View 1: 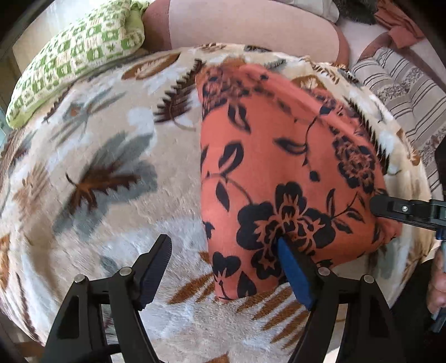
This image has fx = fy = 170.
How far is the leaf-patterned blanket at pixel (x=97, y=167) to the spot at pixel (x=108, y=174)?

2.5 cm

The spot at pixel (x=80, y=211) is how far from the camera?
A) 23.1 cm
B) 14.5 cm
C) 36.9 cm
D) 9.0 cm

B

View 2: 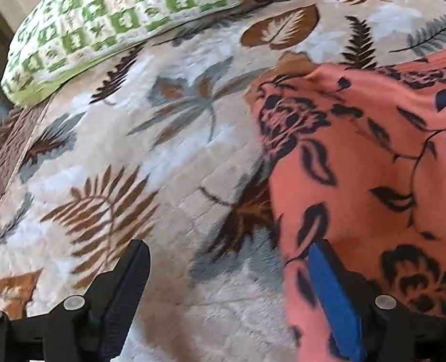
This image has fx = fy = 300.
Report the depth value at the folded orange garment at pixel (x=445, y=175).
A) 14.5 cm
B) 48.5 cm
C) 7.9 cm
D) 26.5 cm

A

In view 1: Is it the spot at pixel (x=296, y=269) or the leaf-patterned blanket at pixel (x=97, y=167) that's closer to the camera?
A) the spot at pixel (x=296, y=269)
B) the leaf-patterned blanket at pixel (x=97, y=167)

A

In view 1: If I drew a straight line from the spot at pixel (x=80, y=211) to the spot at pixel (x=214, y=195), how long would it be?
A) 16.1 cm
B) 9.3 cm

A

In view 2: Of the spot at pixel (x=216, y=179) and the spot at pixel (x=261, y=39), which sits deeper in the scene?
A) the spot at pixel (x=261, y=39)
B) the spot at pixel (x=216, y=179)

A

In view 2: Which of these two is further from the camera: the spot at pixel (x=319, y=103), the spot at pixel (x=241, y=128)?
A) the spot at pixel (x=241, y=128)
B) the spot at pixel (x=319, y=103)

A

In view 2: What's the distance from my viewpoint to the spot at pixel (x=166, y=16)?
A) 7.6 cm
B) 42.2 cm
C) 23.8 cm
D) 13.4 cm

B

